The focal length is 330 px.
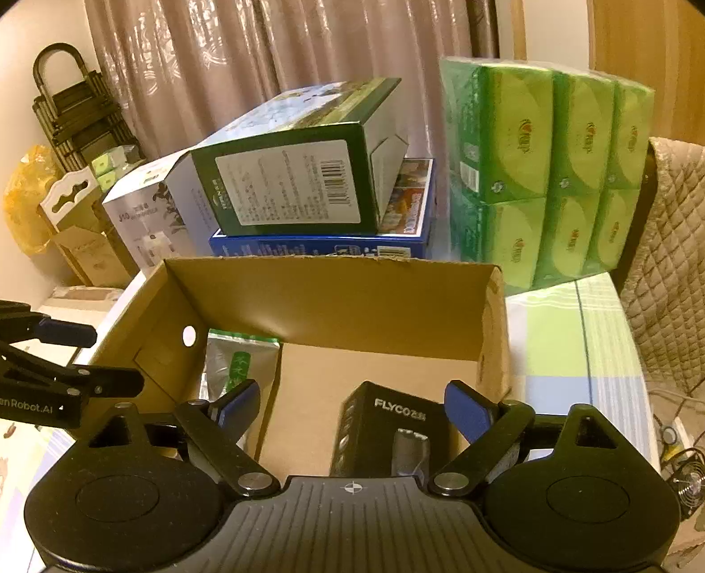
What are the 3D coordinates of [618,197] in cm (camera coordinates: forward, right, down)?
(29.4, 31.4, -11.1)

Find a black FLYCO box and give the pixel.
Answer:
(390, 425)

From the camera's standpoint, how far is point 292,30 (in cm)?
99.1

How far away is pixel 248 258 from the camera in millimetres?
290

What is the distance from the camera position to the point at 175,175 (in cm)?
41.0

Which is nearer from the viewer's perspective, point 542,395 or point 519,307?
point 542,395

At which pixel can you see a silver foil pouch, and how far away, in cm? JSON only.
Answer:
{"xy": [229, 358], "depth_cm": 32.3}

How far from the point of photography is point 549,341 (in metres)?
0.32

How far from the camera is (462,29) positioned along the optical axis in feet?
2.71

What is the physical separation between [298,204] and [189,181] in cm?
22.3

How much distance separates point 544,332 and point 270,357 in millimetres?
307

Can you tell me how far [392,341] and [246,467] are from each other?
0.892 ft

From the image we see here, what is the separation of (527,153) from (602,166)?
0.351ft

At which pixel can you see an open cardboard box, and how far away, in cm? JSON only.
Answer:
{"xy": [331, 300], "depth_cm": 30.1}

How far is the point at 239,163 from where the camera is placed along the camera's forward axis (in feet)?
1.05

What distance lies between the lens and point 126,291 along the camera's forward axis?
52.1cm

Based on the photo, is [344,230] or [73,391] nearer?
[73,391]

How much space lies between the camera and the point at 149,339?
0.985ft

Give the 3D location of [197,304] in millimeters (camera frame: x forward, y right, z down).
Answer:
(359, -180, 19)

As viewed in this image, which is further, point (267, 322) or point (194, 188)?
point (194, 188)

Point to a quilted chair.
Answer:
(667, 264)
